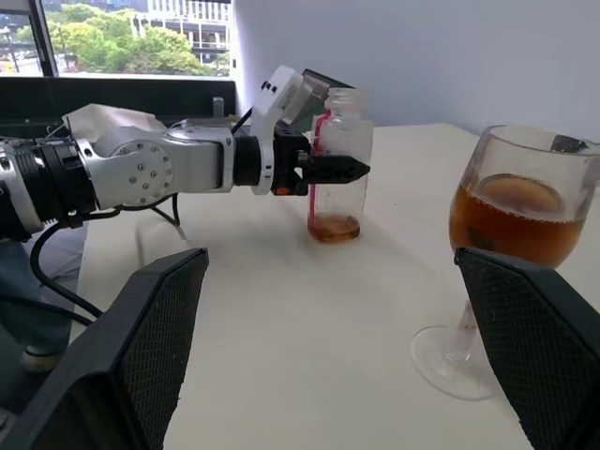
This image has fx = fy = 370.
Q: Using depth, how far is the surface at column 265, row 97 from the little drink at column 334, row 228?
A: 6.2 inches
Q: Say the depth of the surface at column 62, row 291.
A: 12.7 inches
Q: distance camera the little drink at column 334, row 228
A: 16.4 inches
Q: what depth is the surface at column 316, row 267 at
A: 15.0 inches
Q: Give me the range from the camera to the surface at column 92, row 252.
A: 15.0 inches
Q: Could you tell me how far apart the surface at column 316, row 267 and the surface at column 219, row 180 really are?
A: 5.1 inches
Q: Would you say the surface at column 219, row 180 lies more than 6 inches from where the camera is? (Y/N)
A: Y
